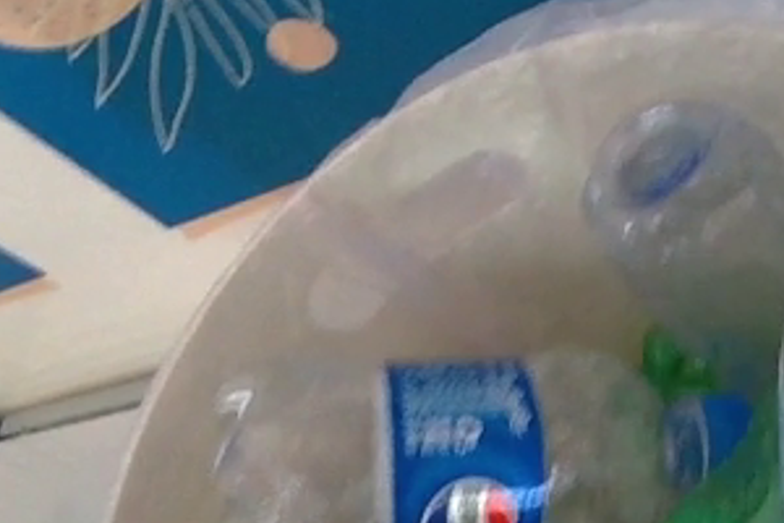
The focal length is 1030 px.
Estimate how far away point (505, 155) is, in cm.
32.3
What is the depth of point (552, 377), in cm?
29.3
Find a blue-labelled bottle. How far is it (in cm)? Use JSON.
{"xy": [448, 474], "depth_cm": 27.0}
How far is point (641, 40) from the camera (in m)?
0.27
